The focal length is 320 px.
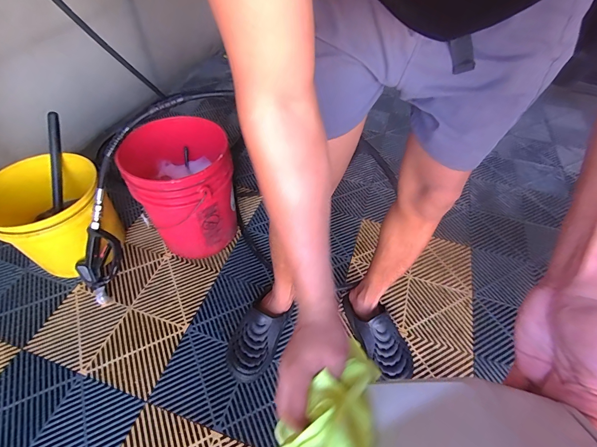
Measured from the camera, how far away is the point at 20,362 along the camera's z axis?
33.17 inches

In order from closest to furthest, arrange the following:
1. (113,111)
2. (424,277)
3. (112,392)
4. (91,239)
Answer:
1. (112,392)
2. (91,239)
3. (424,277)
4. (113,111)

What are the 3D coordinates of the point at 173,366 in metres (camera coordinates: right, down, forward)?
(-0.337, 0.385, 0.849)

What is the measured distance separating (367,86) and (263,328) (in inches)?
24.73

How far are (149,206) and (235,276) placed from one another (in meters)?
0.340

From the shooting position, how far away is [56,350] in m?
0.870

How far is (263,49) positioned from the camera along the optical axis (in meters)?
0.241

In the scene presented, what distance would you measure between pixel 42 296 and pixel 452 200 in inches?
45.30

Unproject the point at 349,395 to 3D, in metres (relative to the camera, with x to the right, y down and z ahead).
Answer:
(0.055, 0.186, 0.341)

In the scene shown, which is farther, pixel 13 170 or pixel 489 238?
pixel 489 238

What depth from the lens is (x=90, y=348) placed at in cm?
87.3

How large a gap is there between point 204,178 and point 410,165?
0.514 meters

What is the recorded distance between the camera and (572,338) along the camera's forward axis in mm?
249

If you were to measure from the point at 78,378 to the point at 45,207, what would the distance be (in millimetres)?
540

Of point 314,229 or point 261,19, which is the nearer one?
point 261,19

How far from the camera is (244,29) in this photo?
231 mm

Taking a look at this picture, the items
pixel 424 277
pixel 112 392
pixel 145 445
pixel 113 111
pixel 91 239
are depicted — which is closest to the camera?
pixel 145 445

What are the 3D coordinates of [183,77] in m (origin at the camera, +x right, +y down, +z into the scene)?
(-0.658, -0.836, 1.805)

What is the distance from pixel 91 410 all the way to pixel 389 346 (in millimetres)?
766

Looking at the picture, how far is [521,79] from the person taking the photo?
1.383ft

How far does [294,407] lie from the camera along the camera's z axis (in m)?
0.348

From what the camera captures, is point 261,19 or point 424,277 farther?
point 424,277

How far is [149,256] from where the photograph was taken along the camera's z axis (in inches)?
41.67
